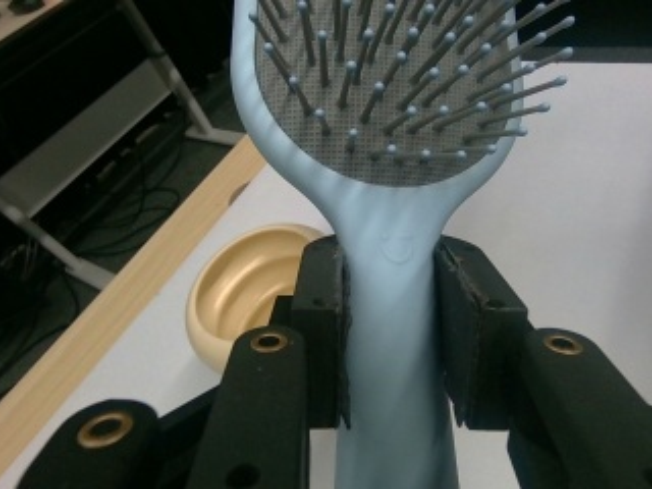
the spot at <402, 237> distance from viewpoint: 86 mm.
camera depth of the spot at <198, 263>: 438 mm.
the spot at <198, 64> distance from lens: 2059 mm.
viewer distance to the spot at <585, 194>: 340 mm.
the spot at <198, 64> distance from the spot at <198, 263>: 1886 mm.
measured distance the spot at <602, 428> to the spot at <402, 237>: 46 mm.
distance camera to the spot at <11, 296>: 1339 mm.
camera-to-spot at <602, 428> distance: 50 mm.
